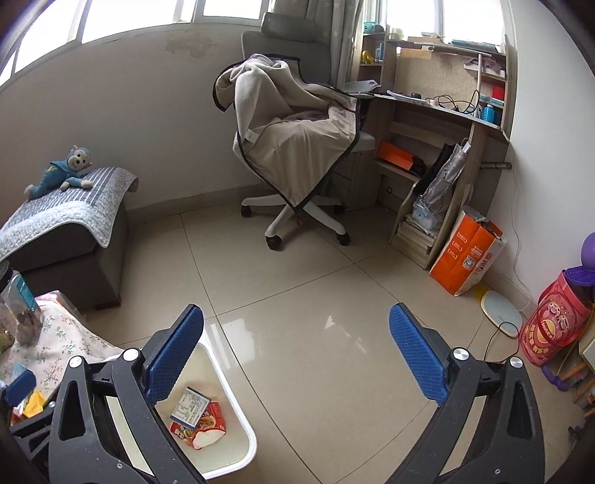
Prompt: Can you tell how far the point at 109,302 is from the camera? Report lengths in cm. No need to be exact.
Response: approximately 58 centimetres

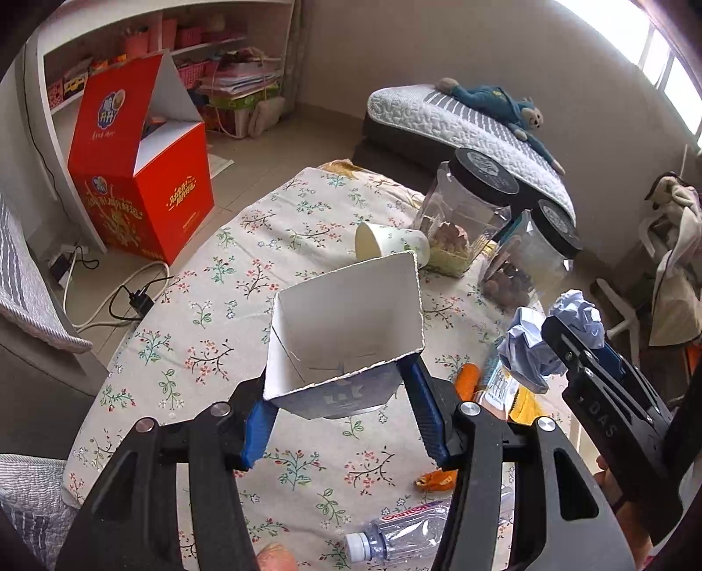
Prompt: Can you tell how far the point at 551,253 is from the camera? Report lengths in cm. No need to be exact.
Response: approximately 27 centimetres

